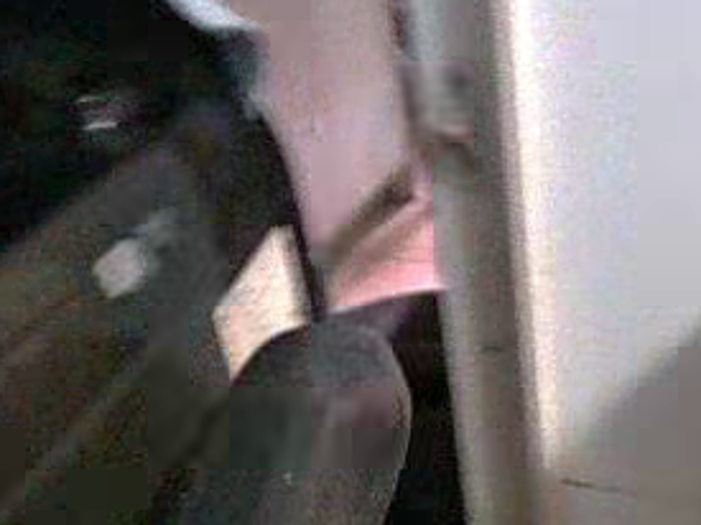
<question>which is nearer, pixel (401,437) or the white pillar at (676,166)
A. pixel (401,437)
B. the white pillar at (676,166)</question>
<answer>A. pixel (401,437)</answer>
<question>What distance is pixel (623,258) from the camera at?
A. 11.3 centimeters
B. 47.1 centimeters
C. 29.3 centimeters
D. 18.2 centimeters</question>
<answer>B. 47.1 centimeters</answer>
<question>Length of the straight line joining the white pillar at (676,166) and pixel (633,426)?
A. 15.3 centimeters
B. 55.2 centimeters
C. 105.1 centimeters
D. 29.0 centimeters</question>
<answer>A. 15.3 centimeters</answer>
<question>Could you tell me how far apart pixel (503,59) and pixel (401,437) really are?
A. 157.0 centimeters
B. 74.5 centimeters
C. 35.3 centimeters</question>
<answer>C. 35.3 centimeters</answer>
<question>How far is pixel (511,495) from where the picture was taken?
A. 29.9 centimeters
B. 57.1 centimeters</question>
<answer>B. 57.1 centimeters</answer>
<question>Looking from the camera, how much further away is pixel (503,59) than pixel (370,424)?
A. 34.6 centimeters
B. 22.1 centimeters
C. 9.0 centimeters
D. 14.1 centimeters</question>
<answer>A. 34.6 centimeters</answer>
